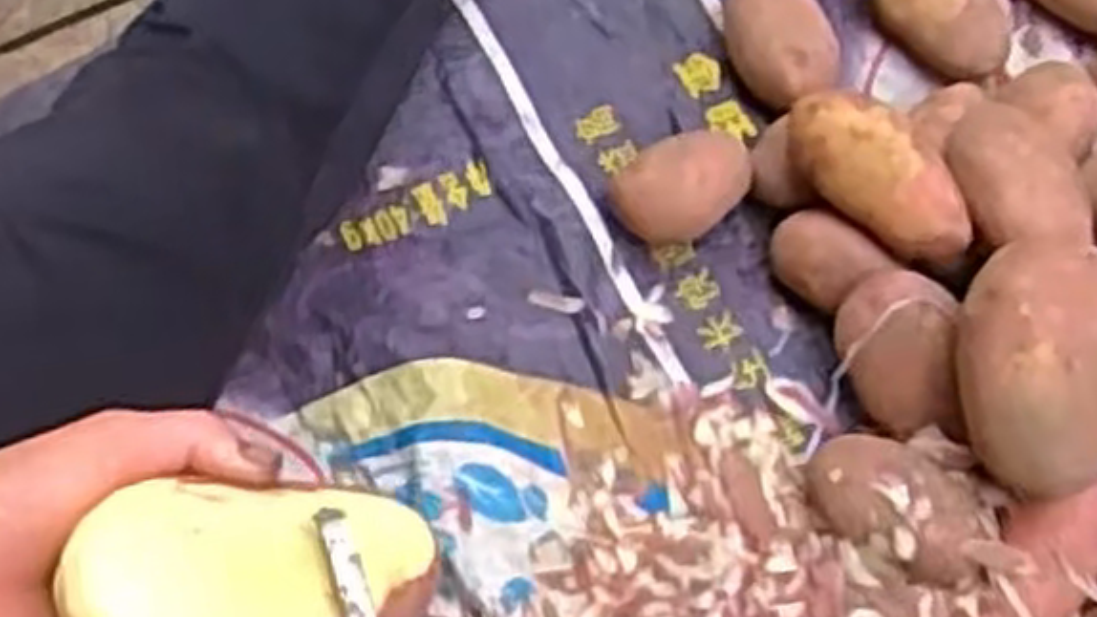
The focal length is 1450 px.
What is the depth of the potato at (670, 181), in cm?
84.7
